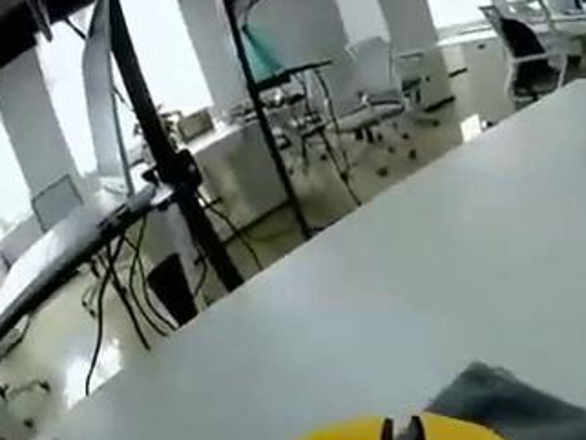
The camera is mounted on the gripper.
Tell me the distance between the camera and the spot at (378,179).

About 8.4 feet

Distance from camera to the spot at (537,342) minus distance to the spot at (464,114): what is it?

About -10.4 feet

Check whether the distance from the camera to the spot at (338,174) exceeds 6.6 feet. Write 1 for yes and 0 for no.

1

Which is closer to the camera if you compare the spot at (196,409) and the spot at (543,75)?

The spot at (196,409)

